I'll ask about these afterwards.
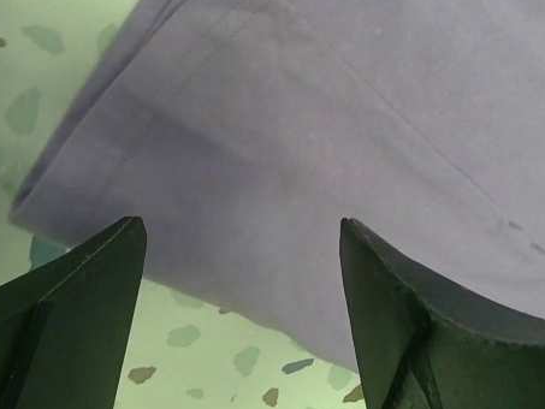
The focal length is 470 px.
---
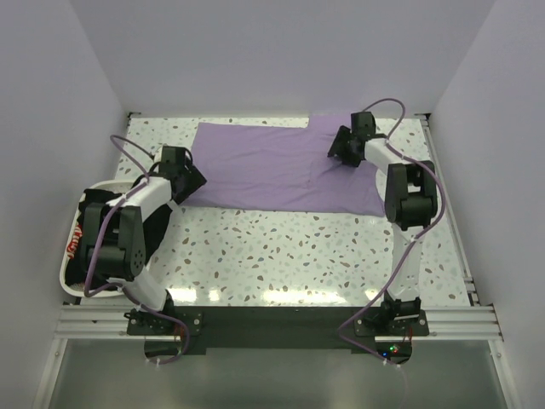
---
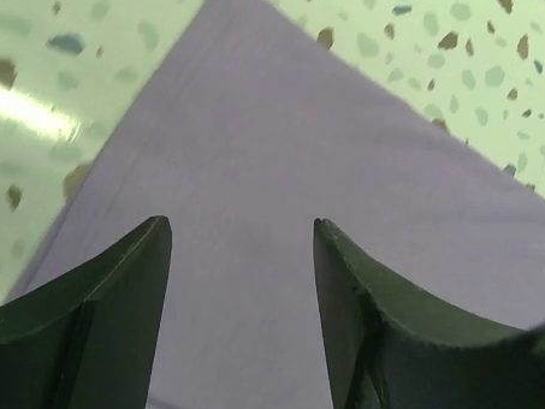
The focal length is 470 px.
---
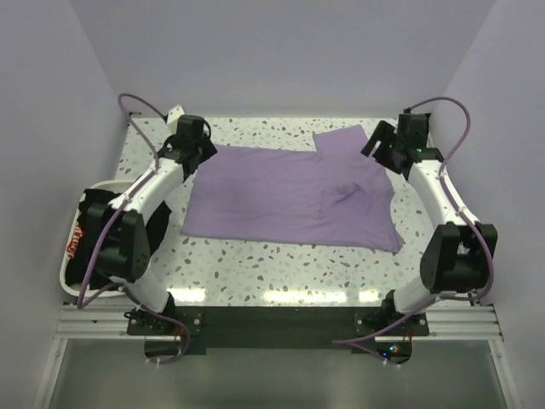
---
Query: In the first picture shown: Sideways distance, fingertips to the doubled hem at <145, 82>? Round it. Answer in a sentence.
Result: Lining my fingers up with the doubled hem at <145, 82> takes a sideways move of 3 cm to the left.
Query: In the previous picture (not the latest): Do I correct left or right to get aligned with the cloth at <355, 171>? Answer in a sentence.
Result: To line up with the cloth at <355, 171>, the gripper must shift right.
